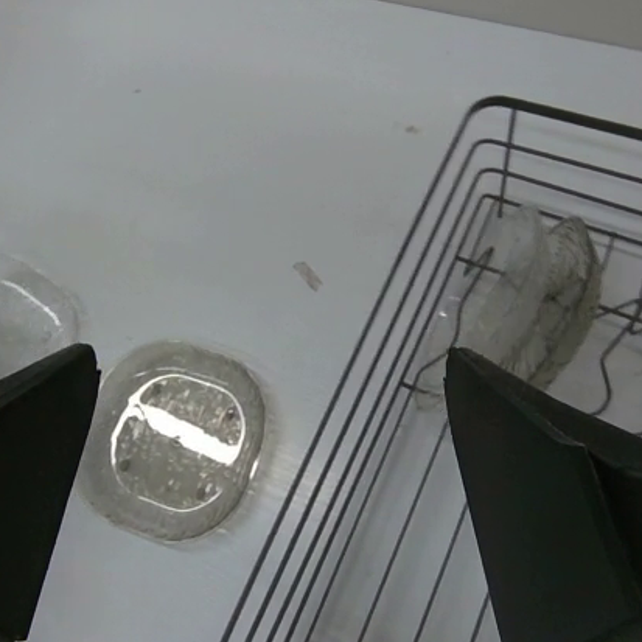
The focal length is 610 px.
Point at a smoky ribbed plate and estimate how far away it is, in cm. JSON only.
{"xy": [170, 460], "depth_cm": 46.3}
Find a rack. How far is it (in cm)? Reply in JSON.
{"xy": [366, 569], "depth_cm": 40.8}
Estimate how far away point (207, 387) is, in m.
0.48
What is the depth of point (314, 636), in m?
0.40
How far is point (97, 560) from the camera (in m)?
0.44
